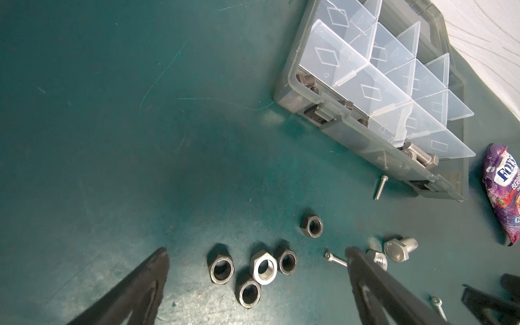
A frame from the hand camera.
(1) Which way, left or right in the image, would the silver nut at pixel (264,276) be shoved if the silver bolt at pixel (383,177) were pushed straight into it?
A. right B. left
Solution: B.
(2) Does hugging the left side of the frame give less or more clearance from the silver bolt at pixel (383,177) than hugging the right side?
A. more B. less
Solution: A.
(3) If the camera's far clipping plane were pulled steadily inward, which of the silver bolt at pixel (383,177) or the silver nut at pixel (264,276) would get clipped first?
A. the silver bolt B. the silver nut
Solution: A.
